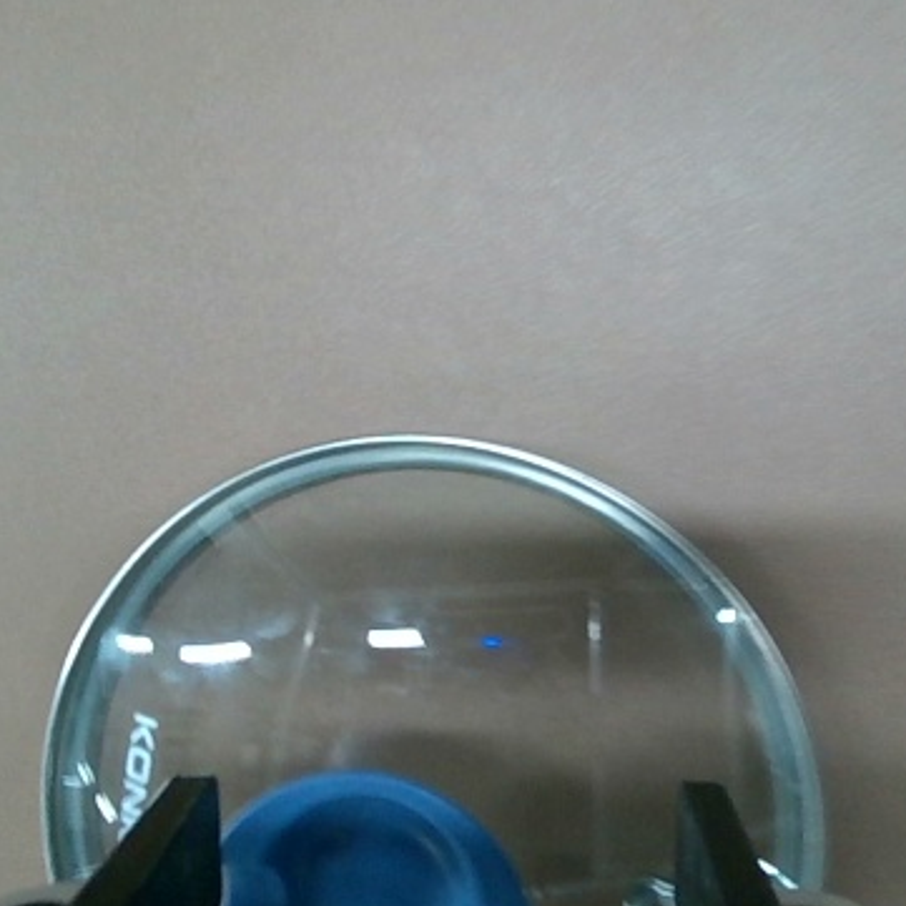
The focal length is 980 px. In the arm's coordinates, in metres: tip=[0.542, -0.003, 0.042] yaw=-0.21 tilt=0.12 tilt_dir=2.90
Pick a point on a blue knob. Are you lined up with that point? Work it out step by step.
Blue knob: pixel (367, 902)
Where the gripper would land: (457, 794)
Error right in the picture ≈ -0.015 m
Error up in the picture ≈ -0.019 m
Picture right, in the arm's axes = (cos(yaw), sin(yaw)) = (cos(-0.21), sin(-0.21)) = (0.978, -0.208)
Picture up, in the arm's axes = (-sin(yaw), cos(yaw)) = (0.208, 0.978)
Move = error right × picture right + error up × picture up = -0.015 × (0.978, -0.208) + (-0.019) × (0.208, 0.978) = (-0.019, -0.015) m
Goal = tip + move = (0.542, -0.003) + (-0.019, -0.015) = (0.523, -0.018) m
Length of the move = √((-0.019)² + (-0.015)²) = 0.024 m
Lined up (within 0.02 m)? 0.024 ≥ 0.02, so no
